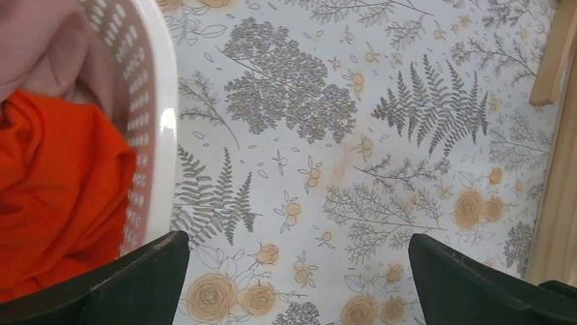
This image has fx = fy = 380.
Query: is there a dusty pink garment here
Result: Yes.
